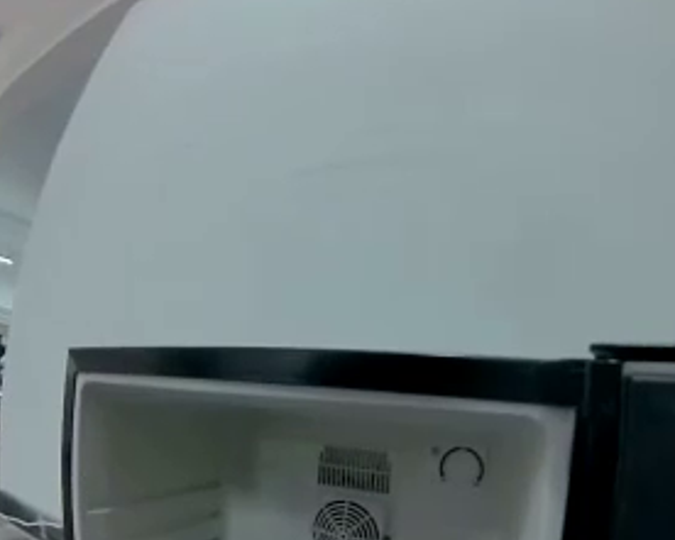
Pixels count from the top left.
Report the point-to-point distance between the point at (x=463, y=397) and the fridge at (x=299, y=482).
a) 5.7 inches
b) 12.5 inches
b)
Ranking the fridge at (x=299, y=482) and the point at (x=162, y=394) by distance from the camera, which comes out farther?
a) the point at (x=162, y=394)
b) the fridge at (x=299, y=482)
b)
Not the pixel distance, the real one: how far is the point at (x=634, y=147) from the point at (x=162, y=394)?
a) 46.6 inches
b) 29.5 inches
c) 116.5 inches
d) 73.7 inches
b)
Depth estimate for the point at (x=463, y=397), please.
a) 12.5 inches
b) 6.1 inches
b)
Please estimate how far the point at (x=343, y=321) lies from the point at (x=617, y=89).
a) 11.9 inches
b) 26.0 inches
b)
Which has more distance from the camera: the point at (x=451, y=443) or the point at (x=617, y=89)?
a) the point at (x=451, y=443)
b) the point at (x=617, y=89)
b)
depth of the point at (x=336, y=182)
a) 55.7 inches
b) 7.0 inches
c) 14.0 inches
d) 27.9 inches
d)
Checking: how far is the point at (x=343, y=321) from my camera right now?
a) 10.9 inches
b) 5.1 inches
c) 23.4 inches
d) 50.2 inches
c)
